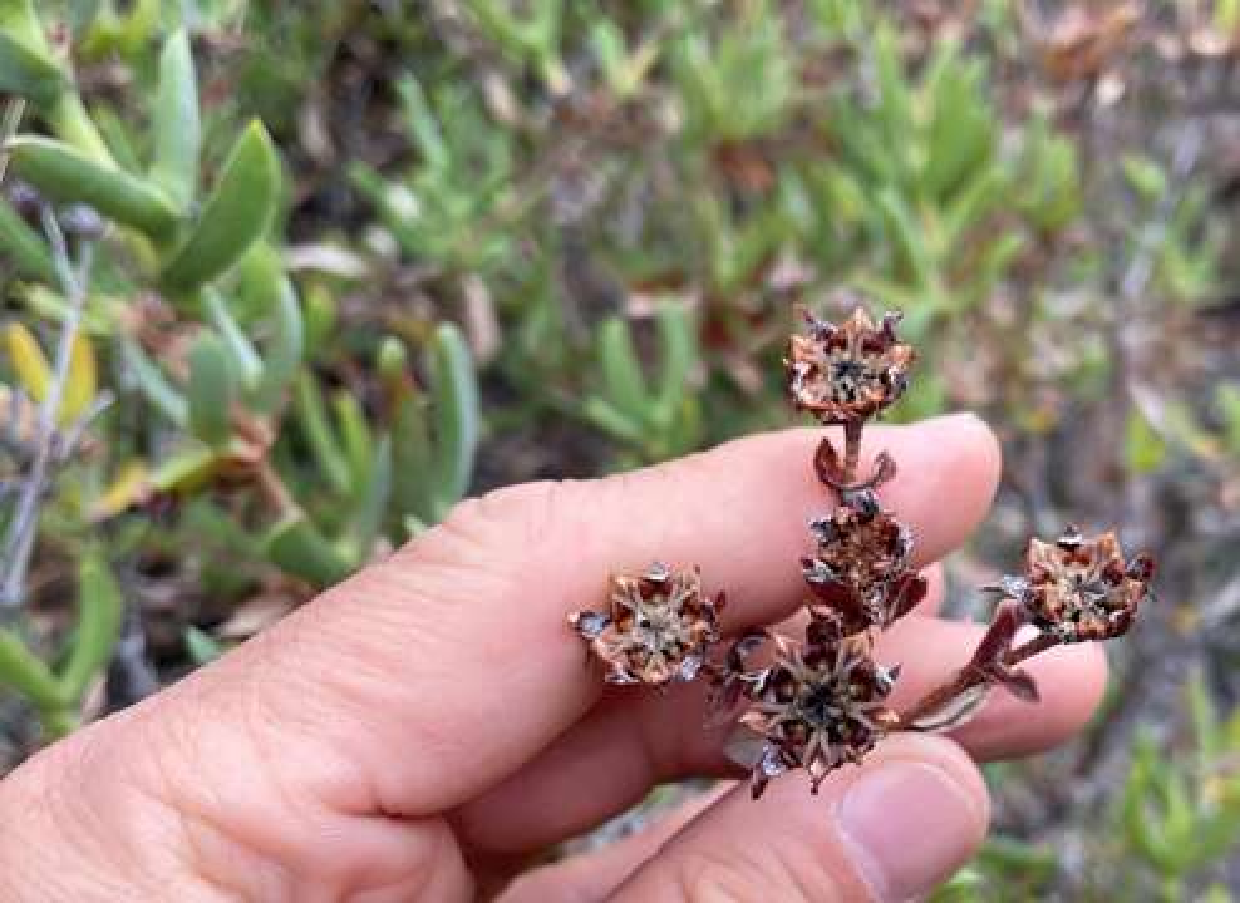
> need width of the woody stem near (972, 681)
Use metres. Tell me briefly.
I'd say 0.002 m.
> depth from camera for the woody stem near (972, 681)
Use metres. Tell me briefly.
0.226 m from the camera.
> The dried inflorescence near (854, 595) — how wide is it in reality? Use metres. Tell me briefly.
Probably around 0.053 m.
> For a two-finger grasp, how wide is the brown seed capsule near (817, 708)? Use metres. Tell me briefly.
Looks like 0.016 m.
> Give an estimate of the distance between the brown seed capsule near (817, 708) and the woody stem near (972, 681). Use metres. Tell me briefly.
approx 0.018 m
